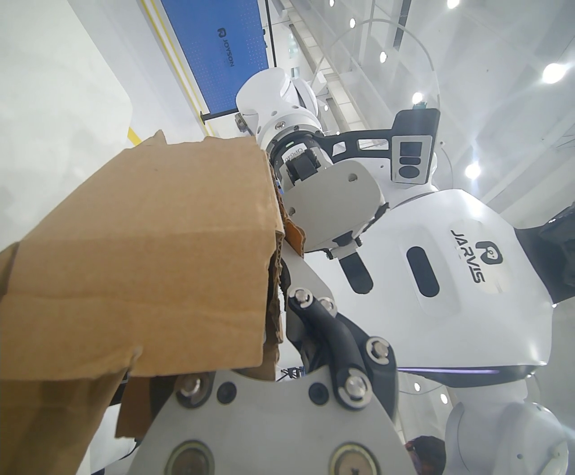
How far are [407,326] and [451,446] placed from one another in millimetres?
203

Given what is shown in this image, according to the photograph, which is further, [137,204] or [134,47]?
[134,47]

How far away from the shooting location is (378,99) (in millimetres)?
4797

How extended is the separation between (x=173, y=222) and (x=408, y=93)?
5.842 metres

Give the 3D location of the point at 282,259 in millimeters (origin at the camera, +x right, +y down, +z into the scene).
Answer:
(4, 9, 113)

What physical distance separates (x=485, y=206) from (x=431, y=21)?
206.97 inches

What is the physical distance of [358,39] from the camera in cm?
466.4

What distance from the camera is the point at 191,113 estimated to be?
267.6cm

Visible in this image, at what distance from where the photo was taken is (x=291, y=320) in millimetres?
90

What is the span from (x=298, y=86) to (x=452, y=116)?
203.55 inches

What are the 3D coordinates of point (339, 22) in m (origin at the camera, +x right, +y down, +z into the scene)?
(1.556, -5.276, 4.831)

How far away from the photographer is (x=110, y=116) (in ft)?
1.259

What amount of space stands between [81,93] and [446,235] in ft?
1.926

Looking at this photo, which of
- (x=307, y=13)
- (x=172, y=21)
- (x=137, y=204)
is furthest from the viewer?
(x=307, y=13)

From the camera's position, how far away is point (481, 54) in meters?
2.823

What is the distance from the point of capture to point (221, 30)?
2091 millimetres

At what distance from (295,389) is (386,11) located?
628.3 cm

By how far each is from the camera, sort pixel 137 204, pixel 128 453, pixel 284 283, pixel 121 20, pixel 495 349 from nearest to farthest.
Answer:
1. pixel 137 204
2. pixel 284 283
3. pixel 495 349
4. pixel 128 453
5. pixel 121 20

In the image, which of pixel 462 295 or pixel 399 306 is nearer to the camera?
pixel 462 295

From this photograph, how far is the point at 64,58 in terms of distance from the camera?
0.286 metres

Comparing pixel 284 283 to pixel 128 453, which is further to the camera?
pixel 128 453

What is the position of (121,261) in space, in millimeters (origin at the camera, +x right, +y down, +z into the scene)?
(-41, 5, 56)

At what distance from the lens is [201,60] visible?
7.585 feet
